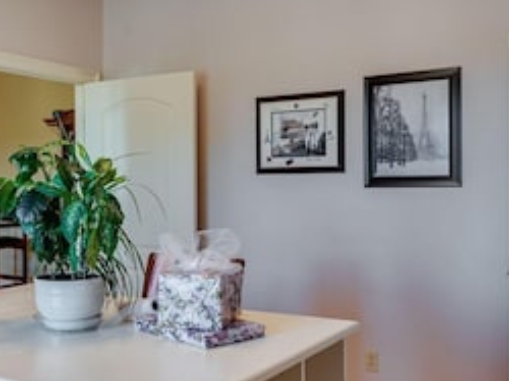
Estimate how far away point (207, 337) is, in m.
1.546
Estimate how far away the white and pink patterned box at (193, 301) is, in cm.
154.8
